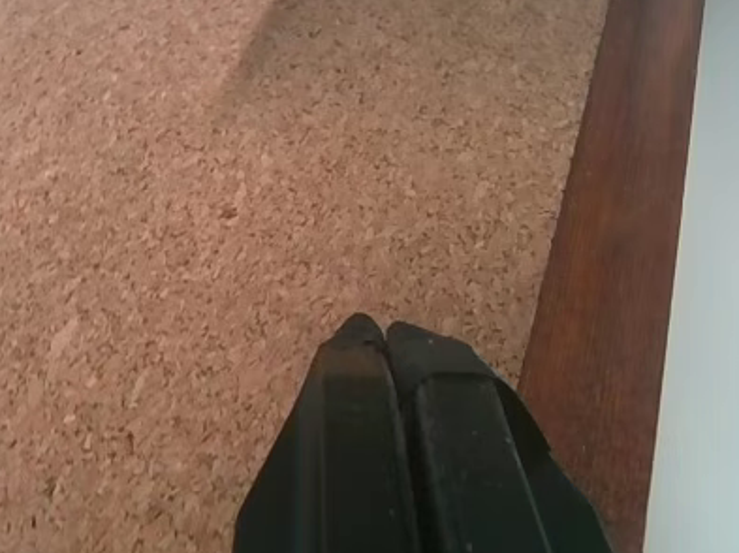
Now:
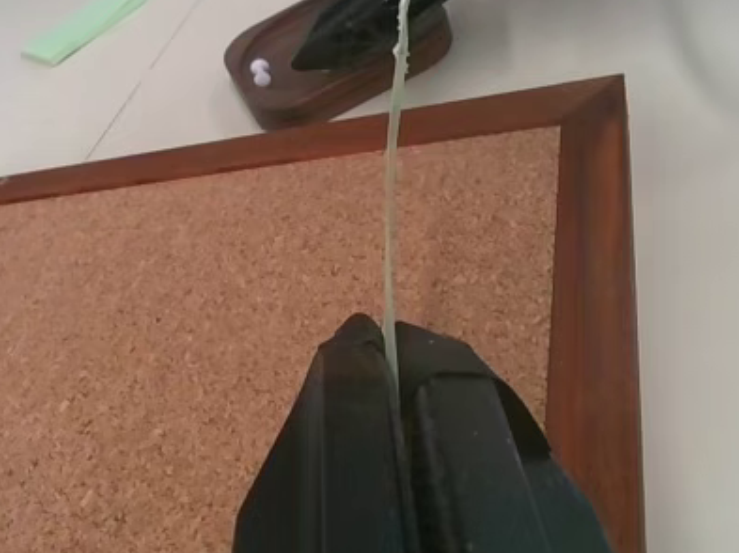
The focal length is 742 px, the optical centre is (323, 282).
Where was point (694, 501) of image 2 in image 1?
[715, 371]
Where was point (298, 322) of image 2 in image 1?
[256, 80]
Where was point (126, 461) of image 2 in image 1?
[2, 201]
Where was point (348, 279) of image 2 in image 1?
[330, 43]
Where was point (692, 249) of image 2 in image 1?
out of view
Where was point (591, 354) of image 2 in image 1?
[628, 171]
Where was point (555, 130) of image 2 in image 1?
out of view
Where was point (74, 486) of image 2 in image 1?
out of view
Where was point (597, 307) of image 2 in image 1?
[643, 121]
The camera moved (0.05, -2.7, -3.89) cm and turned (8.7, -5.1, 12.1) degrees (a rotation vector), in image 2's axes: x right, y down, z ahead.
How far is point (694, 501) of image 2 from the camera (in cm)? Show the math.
Same point in image 1: (715, 371)
Lens distortion: small
Without the rotation = (715, 371) rotated by (-8.7, 5.1, -12.1) degrees = (837, 396)
Shift in x = 837 - 694 = 143 px
Pixels from centre = 837 - 323 = 514 px
Depth = (focal length × move right - pixels from centre × move ahead) / shift = (742 × 0.05 - 514 × (-3.89)) / 143 = (37.1 - (-1999.46)) / 143 = 2036.56 / 143 = 14.2 cm
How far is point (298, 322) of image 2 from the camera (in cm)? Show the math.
Same point in image 1: (256, 80)
Lens distortion: small
Without the rotation = (256, 80) rotated by (-8.7, 5.1, -12.1) degrees = (295, 208)
Shift in y = 208 - 322 = -114 px
Pixels from centre = 208 - 282 = -74 px
Depth = (focal length × move down - pixels from centre × move ahead) / shift = (742 × (-2.7) - (-74) × (-3.89)) / (-114) = (-2003.4 - 287.86) / (-114) = -2291.26 / (-114) = 20.1 cm
